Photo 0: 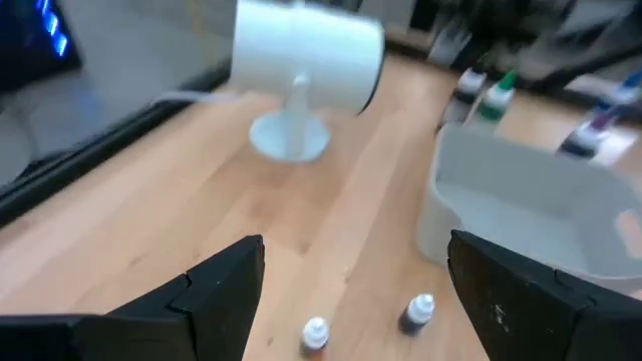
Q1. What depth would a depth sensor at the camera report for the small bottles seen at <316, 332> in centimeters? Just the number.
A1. 23.1

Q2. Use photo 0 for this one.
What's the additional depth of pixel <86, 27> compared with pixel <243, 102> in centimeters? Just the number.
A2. 184.4

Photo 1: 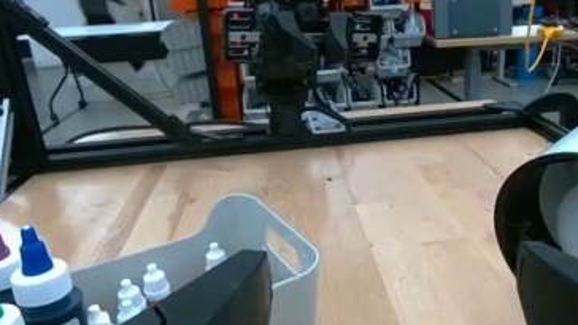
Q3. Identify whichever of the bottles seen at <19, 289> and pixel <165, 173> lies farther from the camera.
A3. pixel <165, 173>

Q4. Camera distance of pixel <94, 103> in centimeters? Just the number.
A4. 352.8

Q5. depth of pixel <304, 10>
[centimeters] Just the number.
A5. 58.2

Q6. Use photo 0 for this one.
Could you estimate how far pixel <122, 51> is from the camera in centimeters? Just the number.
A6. 213.9

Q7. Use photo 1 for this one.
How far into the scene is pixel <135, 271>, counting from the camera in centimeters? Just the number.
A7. 38.3

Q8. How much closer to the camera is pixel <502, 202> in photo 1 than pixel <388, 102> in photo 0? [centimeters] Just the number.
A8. 24.4

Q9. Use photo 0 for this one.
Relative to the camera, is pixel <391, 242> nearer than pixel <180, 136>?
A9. yes

